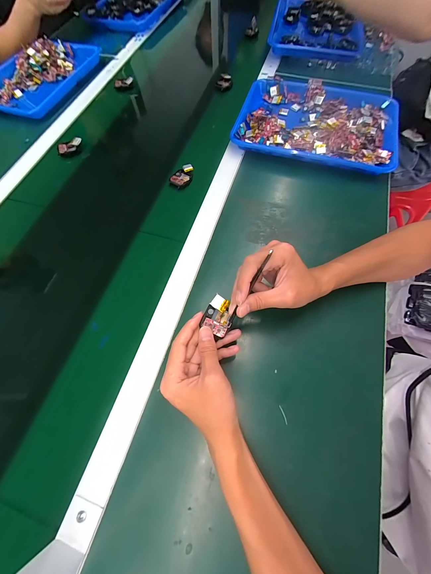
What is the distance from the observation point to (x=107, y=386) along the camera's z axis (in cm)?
43.9

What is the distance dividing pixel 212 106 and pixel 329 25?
0.434 meters

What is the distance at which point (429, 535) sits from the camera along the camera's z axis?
0.867 feet

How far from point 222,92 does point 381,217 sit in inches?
20.42

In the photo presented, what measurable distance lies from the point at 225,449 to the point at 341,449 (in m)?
0.155

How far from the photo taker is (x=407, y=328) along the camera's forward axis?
0.659 meters

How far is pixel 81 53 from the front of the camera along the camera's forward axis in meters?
0.679

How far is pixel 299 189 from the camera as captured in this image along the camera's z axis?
46.3cm

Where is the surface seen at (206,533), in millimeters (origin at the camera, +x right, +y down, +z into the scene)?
(-10, 273, 252)

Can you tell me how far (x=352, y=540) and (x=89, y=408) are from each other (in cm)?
40.8

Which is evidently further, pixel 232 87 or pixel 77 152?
pixel 232 87

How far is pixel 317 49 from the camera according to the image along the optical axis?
608mm

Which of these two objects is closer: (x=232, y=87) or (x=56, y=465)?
(x=56, y=465)

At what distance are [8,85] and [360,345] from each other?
103.6cm

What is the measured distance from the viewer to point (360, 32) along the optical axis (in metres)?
0.628

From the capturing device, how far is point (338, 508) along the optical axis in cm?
25.5

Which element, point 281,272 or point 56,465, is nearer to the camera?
point 281,272

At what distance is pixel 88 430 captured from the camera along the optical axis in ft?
1.253

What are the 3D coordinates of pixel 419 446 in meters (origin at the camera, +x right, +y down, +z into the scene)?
(0.258, 0.201, 0.286)

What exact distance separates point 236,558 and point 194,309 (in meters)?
0.651

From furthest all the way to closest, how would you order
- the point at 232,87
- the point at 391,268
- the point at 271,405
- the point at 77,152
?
the point at 232,87
the point at 77,152
the point at 391,268
the point at 271,405

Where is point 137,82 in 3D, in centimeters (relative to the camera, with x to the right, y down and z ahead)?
(-64.8, -169.8, 188.3)

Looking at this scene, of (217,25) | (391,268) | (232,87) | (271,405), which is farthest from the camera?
(217,25)
